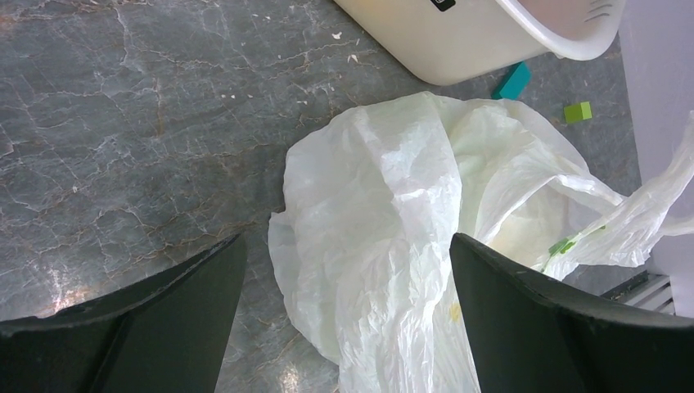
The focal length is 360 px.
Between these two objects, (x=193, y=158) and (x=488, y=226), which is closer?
(x=488, y=226)

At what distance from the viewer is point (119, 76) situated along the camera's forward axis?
0.24 metres

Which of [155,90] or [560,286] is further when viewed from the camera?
[155,90]

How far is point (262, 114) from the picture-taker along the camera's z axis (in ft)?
0.93

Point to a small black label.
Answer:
(442, 3)

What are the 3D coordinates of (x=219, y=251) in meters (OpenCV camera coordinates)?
(-0.045, 0.018, 0.120)

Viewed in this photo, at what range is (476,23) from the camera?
25.9 centimetres

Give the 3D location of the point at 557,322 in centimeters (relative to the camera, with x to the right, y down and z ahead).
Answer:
(4.3, 2.6, 7.3)

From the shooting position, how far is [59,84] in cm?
21.9

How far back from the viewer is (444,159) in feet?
0.73

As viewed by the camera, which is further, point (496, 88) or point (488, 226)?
point (496, 88)

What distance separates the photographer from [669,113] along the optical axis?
24.17 inches

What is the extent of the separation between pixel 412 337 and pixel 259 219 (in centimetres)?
15.0

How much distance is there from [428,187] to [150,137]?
190mm

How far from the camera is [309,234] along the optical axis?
0.23 meters

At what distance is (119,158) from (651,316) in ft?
0.89

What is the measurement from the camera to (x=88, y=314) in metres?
0.07

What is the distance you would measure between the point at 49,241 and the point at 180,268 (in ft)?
0.55

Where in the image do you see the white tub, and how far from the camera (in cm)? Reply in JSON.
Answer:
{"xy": [458, 49], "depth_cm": 29.8}
